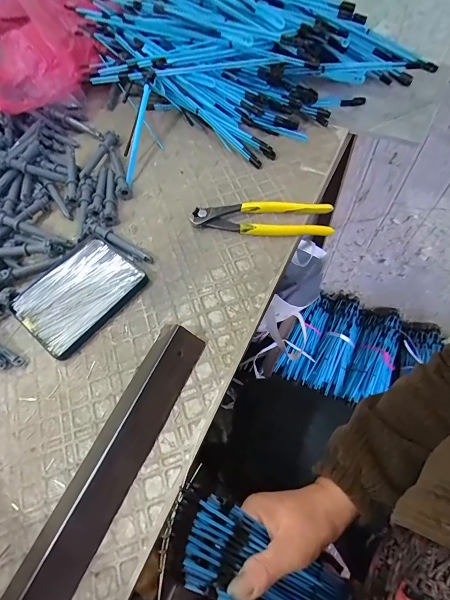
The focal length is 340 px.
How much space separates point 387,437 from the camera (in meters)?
0.311

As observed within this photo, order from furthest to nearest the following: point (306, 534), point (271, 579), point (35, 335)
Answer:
point (35, 335) > point (306, 534) > point (271, 579)

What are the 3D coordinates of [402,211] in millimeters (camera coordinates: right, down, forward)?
(400, -199, 771)

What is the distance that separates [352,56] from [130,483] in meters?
0.632

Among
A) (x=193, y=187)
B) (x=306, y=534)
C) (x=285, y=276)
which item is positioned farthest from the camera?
(x=285, y=276)

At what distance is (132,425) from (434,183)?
28.15 inches

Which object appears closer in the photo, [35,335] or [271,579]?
[271,579]

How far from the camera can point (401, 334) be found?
1064 mm

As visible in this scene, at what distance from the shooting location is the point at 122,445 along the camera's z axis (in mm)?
301

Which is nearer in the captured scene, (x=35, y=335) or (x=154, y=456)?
(x=154, y=456)

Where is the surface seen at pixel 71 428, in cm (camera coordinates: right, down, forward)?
(-14.2, 11.9, 31.5)

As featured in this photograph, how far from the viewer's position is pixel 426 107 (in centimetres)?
46.9

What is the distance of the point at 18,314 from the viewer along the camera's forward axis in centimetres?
37.1

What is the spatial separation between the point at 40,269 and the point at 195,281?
0.613ft

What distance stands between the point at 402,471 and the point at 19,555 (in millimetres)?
326

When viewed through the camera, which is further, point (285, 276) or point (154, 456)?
point (285, 276)

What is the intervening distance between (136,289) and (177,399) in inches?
5.17

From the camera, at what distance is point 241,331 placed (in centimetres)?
34.9

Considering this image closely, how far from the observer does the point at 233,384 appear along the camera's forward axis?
1059 millimetres

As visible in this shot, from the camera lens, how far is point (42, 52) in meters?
0.499

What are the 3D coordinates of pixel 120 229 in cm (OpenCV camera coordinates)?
(-13.1, -8.9, 43.0)

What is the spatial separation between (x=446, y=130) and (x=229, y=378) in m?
0.569

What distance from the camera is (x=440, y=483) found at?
236 mm
